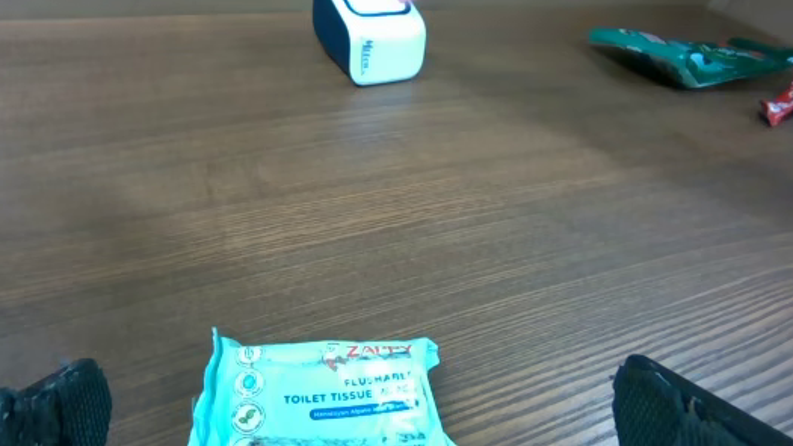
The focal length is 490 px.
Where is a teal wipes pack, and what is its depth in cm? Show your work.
Location: (317, 408)
Edge pixels: (195, 405), (434, 405)
Span in pixels = 434 - 195 = 239 px
Real span ≈ 10.8 cm
Distance from the camera = focal length × real span / span in pixels = 490 × 10.8 / 239 = 22.1 cm
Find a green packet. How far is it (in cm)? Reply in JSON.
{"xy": [700, 64], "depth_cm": 62.5}
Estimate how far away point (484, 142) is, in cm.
45.5
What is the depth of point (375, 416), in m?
0.221
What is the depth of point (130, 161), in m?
0.371
